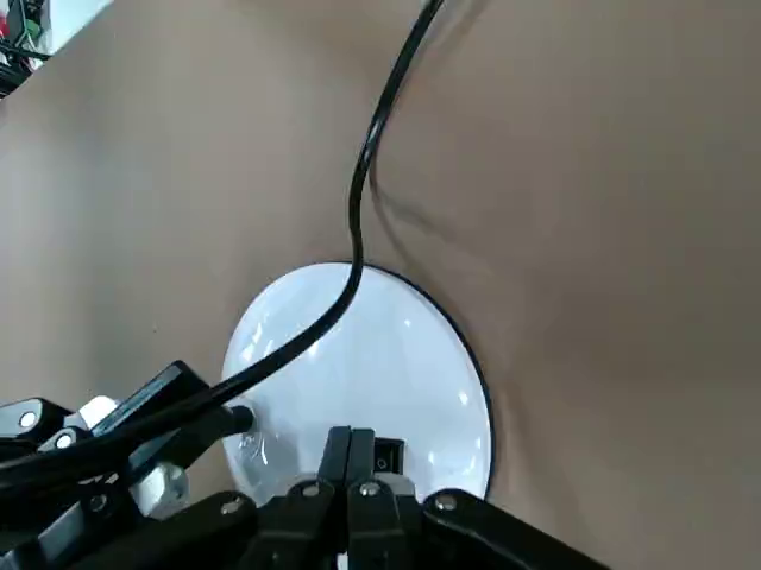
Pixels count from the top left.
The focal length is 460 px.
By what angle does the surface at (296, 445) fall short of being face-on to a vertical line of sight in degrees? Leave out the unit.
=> 2
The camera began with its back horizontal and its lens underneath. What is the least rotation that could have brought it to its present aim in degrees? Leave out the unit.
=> 31
